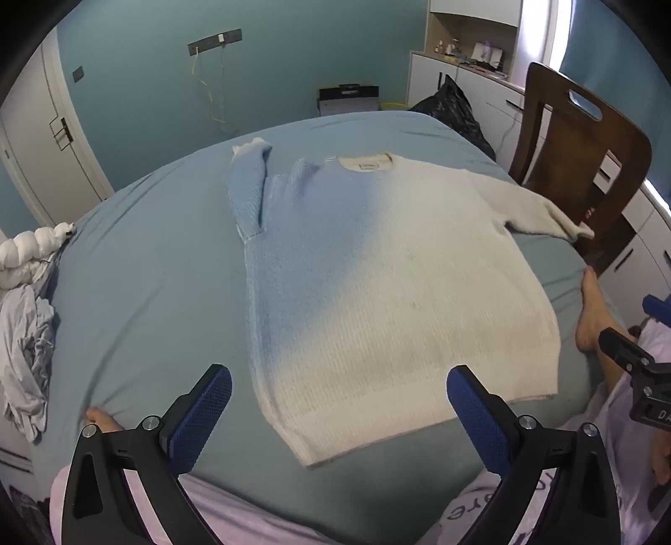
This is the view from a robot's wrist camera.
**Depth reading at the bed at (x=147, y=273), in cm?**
47 cm.

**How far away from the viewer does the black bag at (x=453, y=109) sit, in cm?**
107 cm.

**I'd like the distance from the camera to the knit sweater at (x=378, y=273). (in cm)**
45 cm.

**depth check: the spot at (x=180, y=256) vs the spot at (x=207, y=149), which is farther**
The spot at (x=207, y=149).

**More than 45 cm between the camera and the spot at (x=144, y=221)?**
Yes.

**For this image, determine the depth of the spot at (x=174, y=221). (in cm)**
56 cm.

